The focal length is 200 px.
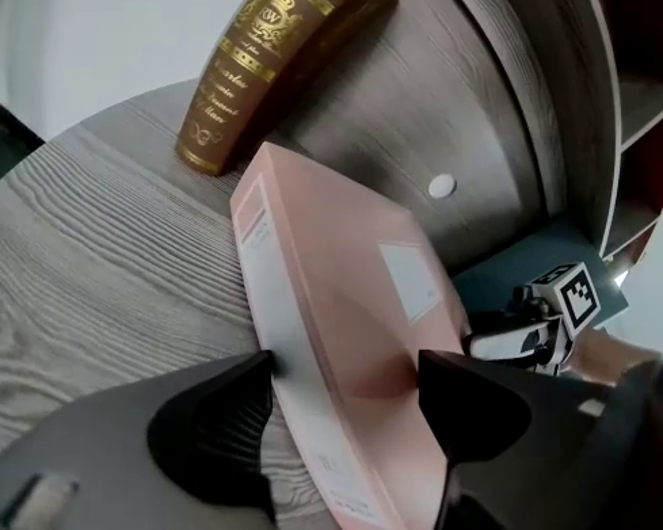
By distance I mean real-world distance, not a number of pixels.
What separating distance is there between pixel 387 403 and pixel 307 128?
30.5 centimetres

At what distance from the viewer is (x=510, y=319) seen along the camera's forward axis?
19.9 cm

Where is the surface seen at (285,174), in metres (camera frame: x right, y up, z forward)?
(-0.023, 0.044, 0.093)

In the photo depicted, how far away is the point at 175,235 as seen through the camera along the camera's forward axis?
0.347 ft

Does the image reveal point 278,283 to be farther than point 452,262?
No

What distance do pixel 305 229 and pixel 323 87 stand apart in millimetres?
236

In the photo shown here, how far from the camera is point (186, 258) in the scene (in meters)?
0.106

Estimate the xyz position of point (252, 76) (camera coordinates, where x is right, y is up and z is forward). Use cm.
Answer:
(-4.7, 10.7, 8.7)

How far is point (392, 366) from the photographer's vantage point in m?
0.083

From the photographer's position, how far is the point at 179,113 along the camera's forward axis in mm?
138

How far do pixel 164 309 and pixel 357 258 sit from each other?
3.96 inches

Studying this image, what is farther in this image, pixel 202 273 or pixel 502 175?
pixel 502 175

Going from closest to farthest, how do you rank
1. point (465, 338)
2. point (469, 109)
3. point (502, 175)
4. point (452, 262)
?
point (465, 338)
point (469, 109)
point (502, 175)
point (452, 262)

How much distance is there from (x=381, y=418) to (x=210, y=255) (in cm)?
12.4

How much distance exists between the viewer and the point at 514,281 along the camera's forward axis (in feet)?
1.099

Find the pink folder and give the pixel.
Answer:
[342,321]

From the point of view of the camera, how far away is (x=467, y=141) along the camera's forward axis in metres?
0.237

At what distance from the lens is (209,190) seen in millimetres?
134

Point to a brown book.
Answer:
(300, 23)
